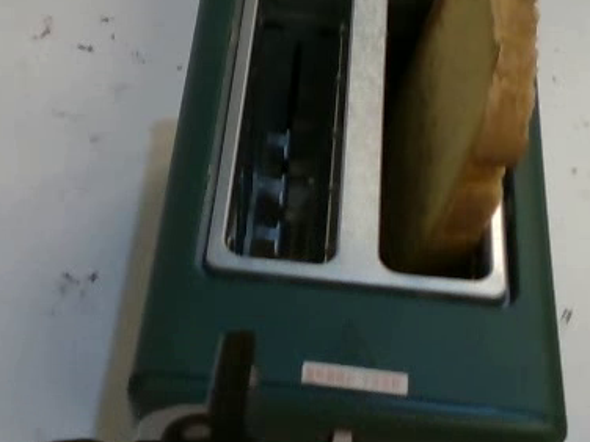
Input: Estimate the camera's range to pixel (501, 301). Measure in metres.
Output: 0.292 m
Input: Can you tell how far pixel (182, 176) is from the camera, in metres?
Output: 0.310 m
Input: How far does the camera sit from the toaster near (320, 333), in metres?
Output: 0.281 m
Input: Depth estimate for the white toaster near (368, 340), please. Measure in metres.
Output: I don't see a white toaster.
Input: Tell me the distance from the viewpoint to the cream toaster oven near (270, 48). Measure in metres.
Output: I can't tell, because I don't see any cream toaster oven.
